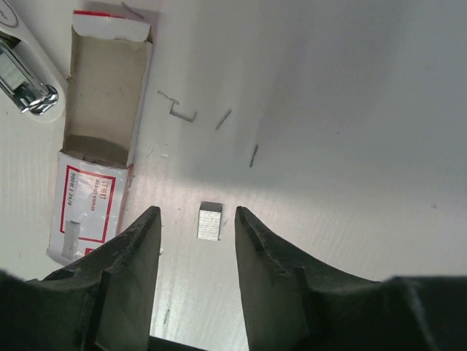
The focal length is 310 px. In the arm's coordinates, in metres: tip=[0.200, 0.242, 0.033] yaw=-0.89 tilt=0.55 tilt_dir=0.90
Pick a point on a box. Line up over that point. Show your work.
Box: pixel (111, 38)
Spot straight below the gripper: (204, 189)
Offset right in the picture ≈ -0.043 m
Offset up in the picture ≈ 0.077 m
Picture right, in the arm's axes = (cos(yaw), sin(yaw)) = (cos(-0.89), sin(-0.89)) = (0.629, -0.777)
Picture up, in the arm's axes = (-sin(yaw), cos(yaw)) = (0.777, 0.629)
Move = offset right * picture right + offset up * picture up = -0.043 * (0.629, -0.777) + 0.077 * (0.777, 0.629) = (0.033, 0.082) m
Goal = tip + move = (0.200, 0.242) + (0.033, 0.082) = (0.233, 0.324) m
Distance to move = sqrt(0.033^2 + 0.082^2) = 0.088 m
Already lined up (within 0.02 m)? 0.088 >= 0.02, so no
